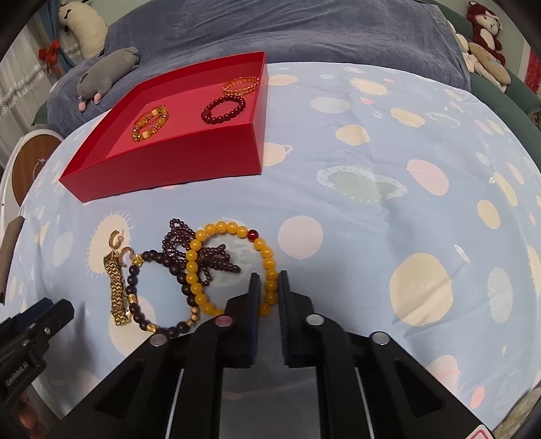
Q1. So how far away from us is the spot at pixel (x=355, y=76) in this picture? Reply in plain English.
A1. The depth of the spot at pixel (x=355, y=76) is 28.6 centimeters.

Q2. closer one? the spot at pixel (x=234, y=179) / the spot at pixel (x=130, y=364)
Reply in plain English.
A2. Between the spot at pixel (x=130, y=364) and the spot at pixel (x=234, y=179), the nearer to the camera turns out to be the spot at pixel (x=130, y=364).

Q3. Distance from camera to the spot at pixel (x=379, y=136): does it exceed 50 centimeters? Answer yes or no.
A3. No

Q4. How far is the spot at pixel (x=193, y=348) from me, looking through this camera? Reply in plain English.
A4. The depth at the spot at pixel (x=193, y=348) is 5.9 centimeters.

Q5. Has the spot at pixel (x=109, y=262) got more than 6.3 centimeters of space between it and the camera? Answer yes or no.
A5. Yes

